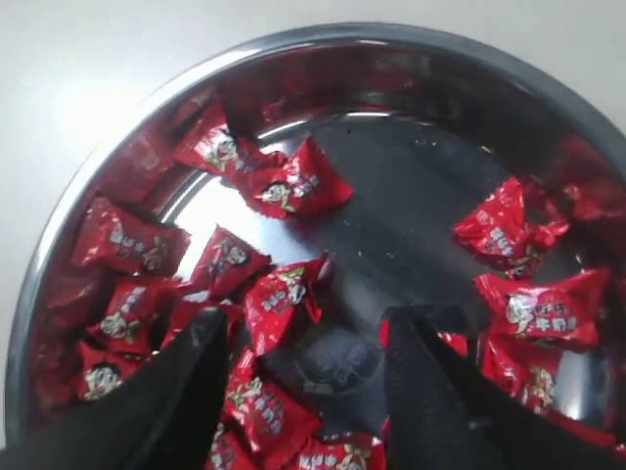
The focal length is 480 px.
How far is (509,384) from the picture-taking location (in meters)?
0.155

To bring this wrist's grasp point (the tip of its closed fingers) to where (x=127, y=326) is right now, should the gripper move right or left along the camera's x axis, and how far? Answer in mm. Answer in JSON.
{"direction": "left", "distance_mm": 72}

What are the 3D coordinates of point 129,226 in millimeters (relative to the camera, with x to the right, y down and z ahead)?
(-75, 5, 199)

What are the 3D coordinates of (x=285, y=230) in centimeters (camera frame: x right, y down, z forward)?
(-1.1, 0.7, 20.5)

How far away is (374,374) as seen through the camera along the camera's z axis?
0.183 meters

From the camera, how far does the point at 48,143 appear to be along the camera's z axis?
0.250m

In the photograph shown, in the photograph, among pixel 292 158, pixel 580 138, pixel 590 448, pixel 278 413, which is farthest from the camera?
pixel 292 158

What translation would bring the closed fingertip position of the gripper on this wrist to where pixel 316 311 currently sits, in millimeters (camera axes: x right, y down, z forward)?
(2, 3, 54)

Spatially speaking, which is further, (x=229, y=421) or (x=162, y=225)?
(x=162, y=225)

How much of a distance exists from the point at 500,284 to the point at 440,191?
0.044 m

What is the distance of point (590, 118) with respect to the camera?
5.99 inches

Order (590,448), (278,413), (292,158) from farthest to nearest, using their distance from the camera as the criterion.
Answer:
(292,158), (278,413), (590,448)

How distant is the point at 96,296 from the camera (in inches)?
8.05

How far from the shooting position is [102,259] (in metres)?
0.196

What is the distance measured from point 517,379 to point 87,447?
0.443 feet

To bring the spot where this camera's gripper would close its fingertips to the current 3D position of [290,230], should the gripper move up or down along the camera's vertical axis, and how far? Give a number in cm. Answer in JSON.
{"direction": "up", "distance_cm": 2.5}

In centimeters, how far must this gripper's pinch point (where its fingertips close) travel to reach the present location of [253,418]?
7.0

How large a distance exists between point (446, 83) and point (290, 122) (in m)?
0.070

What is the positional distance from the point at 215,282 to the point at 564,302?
0.405ft

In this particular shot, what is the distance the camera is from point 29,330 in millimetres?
183

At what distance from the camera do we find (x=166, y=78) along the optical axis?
0.794 feet

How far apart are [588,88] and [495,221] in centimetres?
7.1

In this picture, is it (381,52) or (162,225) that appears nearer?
(381,52)

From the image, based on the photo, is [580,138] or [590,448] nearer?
[590,448]

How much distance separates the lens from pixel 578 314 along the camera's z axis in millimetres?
155

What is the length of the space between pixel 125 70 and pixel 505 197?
0.193 m

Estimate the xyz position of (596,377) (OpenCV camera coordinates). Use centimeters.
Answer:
(9.5, 5.4, 16.2)
